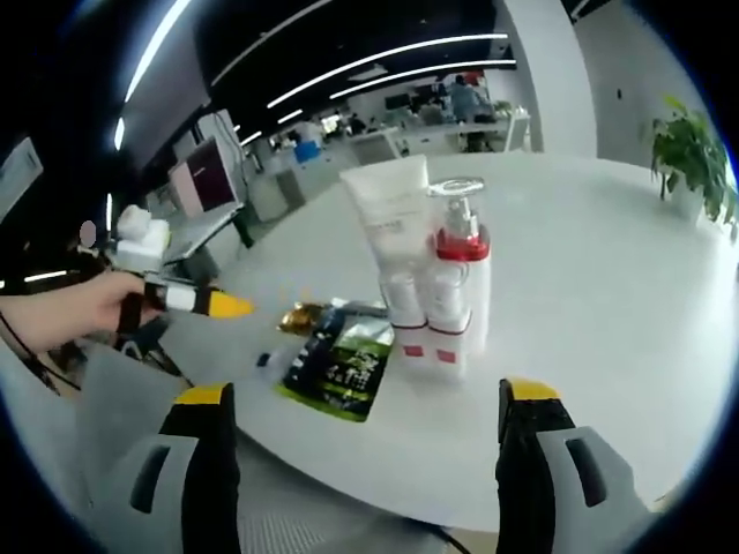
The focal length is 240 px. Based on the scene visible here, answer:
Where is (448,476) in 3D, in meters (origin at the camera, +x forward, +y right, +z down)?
(0.135, 0.064, 0.154)

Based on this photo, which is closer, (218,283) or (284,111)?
(218,283)

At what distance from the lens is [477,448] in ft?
0.476

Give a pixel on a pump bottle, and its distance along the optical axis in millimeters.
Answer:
(464, 271), 141 millimeters

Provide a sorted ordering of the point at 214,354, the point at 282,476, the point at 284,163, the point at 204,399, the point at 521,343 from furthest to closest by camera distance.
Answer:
the point at 284,163, the point at 214,354, the point at 521,343, the point at 282,476, the point at 204,399

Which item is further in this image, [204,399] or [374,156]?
[374,156]

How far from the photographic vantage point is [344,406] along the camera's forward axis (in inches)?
8.47

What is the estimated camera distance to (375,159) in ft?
6.628

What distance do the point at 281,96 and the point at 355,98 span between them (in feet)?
4.615

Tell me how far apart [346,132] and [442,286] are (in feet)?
15.744

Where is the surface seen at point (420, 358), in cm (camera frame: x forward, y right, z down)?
(19.2, 4.5, 6.7)

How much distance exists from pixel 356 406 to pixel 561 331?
22.9 centimetres

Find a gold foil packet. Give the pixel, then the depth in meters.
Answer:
(304, 314), 0.359 meters

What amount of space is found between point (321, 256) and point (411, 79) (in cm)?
459.0

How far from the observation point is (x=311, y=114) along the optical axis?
3848 mm

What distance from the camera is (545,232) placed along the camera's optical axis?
33.4 centimetres

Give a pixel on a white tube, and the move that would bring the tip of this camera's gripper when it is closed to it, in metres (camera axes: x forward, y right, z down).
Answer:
(390, 215), offset (0.042, 0.006, -0.099)

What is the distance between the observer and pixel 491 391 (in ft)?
0.594

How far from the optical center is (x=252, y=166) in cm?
356.5

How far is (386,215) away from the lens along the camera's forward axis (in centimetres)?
17.0
